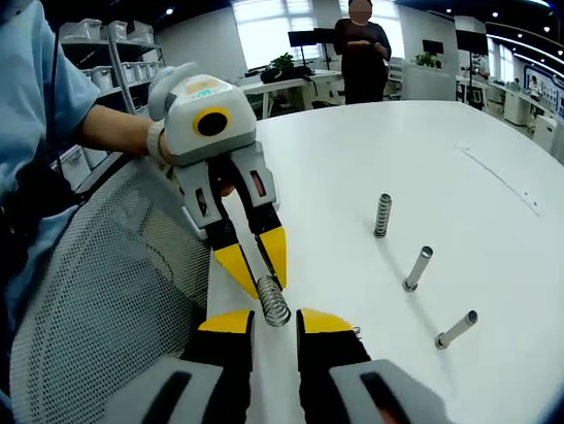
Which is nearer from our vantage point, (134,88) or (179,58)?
(134,88)

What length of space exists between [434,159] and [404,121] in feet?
0.83

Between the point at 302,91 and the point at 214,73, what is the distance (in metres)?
2.20

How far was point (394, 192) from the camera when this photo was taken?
0.31 m

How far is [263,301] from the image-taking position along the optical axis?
136mm

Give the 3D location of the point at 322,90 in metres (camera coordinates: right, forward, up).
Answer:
(0.493, 2.300, 1.463)

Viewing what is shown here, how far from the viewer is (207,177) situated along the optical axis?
0.587 ft

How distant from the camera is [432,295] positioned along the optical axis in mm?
178

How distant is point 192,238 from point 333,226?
0.702 feet

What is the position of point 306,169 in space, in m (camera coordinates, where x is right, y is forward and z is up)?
(0.048, 0.409, 0.081)

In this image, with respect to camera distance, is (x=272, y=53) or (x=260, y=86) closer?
(x=260, y=86)

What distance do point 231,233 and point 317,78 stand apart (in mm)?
2204

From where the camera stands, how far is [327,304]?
20.2 cm

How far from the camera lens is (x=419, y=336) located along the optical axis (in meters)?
0.15

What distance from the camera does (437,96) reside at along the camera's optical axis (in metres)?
1.20

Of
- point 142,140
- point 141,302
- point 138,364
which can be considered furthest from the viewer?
point 142,140

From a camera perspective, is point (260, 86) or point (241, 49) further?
point (241, 49)

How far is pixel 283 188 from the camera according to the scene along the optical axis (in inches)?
14.79

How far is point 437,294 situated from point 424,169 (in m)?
0.26

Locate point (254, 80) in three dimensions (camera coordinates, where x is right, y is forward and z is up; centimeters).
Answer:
(-33.8, 234.6, 163.2)

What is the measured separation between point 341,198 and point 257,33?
4.47 meters

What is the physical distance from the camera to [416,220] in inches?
10.32

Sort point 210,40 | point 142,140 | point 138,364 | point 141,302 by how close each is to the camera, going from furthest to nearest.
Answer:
point 210,40 > point 142,140 > point 141,302 > point 138,364
